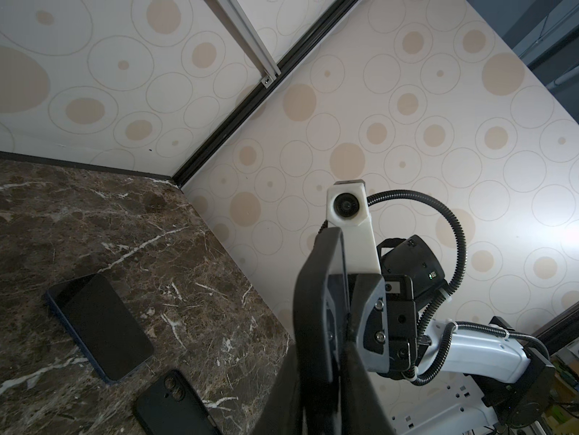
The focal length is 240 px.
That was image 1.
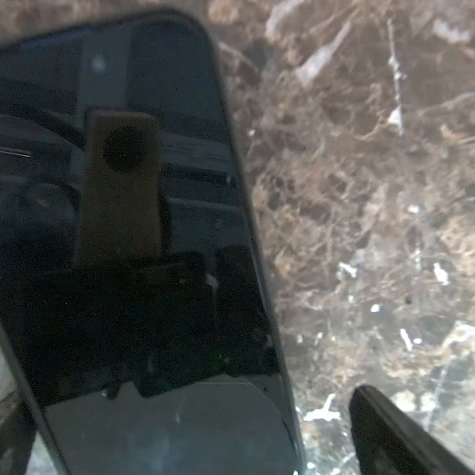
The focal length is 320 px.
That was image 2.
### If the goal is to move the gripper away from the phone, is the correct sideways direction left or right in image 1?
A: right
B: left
A

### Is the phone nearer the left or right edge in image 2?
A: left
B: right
A

